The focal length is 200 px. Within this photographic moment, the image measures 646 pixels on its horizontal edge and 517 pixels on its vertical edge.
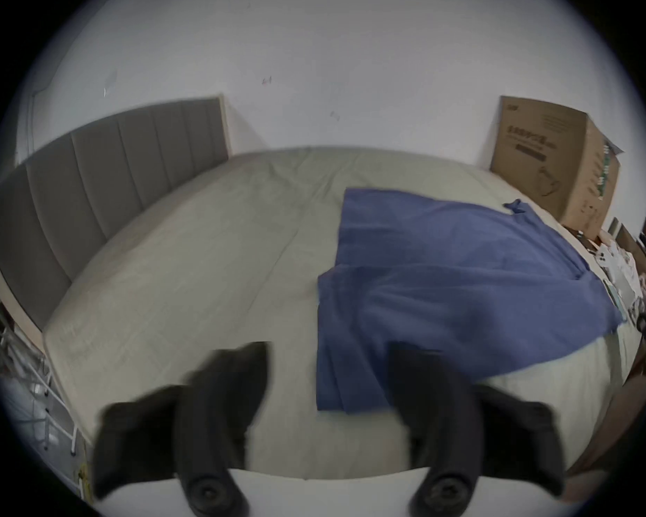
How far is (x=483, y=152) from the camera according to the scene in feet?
2.56

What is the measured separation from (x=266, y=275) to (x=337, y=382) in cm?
13.7

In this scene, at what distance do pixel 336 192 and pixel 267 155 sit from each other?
602 mm

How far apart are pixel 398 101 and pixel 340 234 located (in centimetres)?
92.3

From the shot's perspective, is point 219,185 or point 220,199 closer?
point 220,199

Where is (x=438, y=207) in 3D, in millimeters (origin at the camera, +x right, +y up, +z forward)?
(228, 102, 342)

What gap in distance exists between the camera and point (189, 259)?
0.24m

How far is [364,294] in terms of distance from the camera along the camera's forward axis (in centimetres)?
18.5

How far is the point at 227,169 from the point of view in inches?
25.94

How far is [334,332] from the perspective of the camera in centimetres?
15.5

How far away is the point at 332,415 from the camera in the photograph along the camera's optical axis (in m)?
0.11

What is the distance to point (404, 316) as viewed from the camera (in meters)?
0.16

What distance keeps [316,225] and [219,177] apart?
50.1cm

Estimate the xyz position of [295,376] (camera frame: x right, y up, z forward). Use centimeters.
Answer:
(-2.1, -8.9, 13.2)

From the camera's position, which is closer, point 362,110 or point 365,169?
point 365,169

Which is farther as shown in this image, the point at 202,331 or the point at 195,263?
the point at 195,263

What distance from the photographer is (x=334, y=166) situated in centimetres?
56.5

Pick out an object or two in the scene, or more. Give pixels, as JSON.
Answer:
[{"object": "grey headboard", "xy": [100, 197]}]
